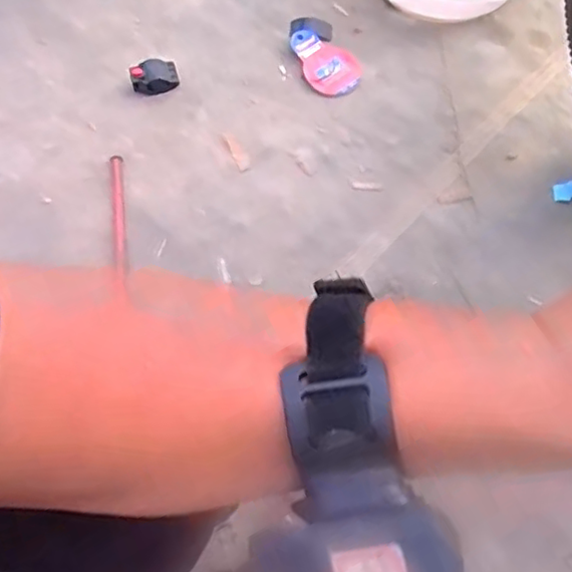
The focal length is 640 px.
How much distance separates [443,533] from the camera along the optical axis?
8.96 inches

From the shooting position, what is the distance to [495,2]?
0.981 m

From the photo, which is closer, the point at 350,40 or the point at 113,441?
the point at 113,441

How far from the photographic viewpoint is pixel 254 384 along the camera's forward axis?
227mm

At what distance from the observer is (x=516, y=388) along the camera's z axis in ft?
0.702

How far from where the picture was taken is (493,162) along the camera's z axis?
3.059 ft

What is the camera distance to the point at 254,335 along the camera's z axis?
234mm

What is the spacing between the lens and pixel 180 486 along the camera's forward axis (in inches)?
9.64

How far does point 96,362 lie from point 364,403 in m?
0.094

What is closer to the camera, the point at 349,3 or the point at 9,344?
the point at 9,344

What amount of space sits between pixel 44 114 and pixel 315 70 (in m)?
0.421

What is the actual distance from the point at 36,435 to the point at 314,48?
2.889 ft

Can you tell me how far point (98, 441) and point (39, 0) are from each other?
971mm

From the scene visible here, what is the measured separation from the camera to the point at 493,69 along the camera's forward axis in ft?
3.242

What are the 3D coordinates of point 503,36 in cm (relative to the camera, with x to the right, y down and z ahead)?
(35.1, -40.4, 101.1)

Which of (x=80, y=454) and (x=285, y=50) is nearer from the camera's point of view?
(x=80, y=454)

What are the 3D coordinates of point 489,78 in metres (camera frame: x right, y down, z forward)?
(0.317, -0.324, 0.981)

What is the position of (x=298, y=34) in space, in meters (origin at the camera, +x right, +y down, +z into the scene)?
(0.020, -0.400, 0.979)

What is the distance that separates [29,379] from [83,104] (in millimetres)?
796

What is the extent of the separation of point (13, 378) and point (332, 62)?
865 mm

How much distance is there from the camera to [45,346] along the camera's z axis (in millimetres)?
226
